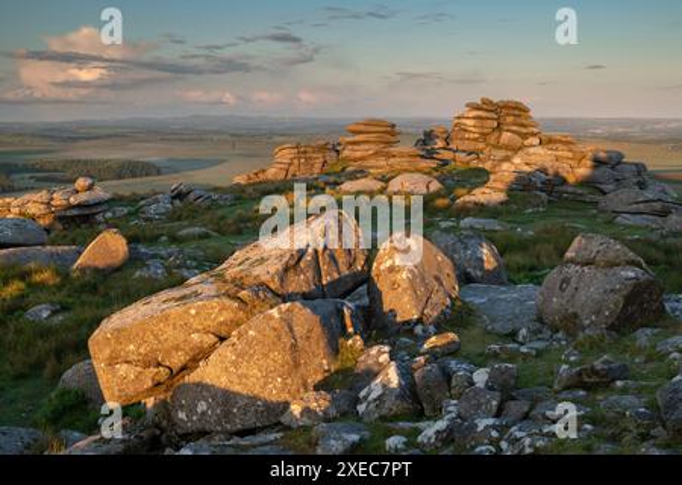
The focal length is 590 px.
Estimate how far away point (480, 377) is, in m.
8.812
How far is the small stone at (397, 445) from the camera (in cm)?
743.8
